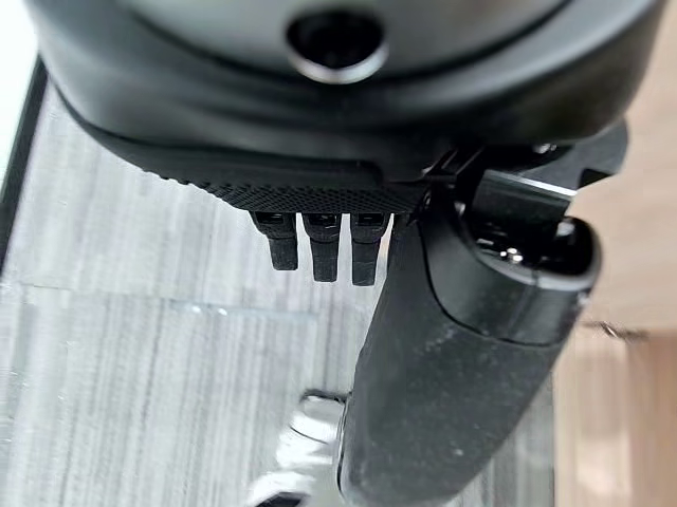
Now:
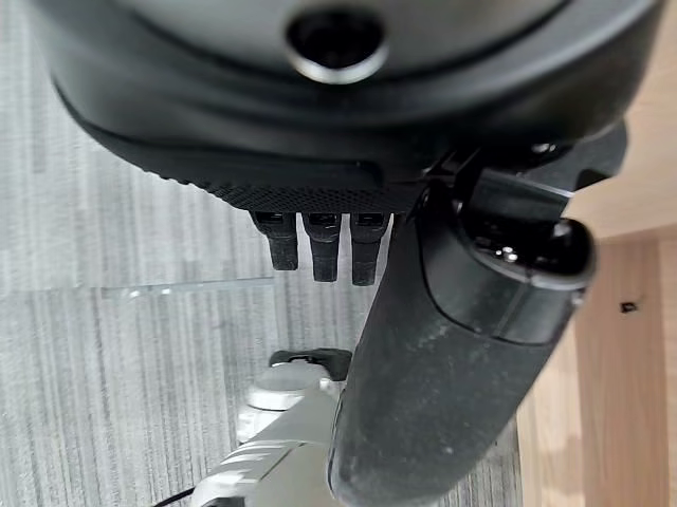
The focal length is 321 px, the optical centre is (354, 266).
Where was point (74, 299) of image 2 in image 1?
[145, 305]
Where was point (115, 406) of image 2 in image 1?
[154, 411]
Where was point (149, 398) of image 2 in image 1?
[185, 410]
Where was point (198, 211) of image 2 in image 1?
[264, 245]
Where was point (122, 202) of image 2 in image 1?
[204, 228]
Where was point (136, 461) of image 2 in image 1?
[159, 470]
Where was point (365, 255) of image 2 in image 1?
on the gripper
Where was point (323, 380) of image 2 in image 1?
hidden
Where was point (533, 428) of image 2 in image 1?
out of view
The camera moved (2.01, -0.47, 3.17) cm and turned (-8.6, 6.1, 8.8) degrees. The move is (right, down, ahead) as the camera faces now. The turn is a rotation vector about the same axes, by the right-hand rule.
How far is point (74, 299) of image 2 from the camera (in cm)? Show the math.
Match in image 1: (145, 305)
Lens distortion: small
With the camera's turn undone = (145, 305) rotated by (8.6, -6.1, -8.8) degrees = (102, 294)
Disparity in x = 102 − 74 = 28 px
Pixels from centre = 102 − 354 = -252 px
Depth = (focal length × move right − pixels from centre × move ahead) ÷ disparity = (321 × 2.01 − (-252) × 3.17) ÷ 28 = (645.21 − (-798.84)) ÷ 28 = 1444.05 ÷ 28 = 51.6 cm
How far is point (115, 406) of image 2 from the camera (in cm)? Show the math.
Match in image 1: (154, 411)
Lens distortion: small
With the camera's turn undone = (154, 411) rotated by (8.6, -6.1, -8.8) degrees = (140, 395)
Disparity in x = 140 − 115 = 25 px
Pixels from centre = 140 − 354 = -214 px
Depth = (focal length × move right − pixels from centre × move ahead) ÷ disparity = (321 × 2.01 − (-214) × 3.17) ÷ 25 = (645.21 − (-678.38)) ÷ 25 = 1323.59 ÷ 25 = 52.9 cm
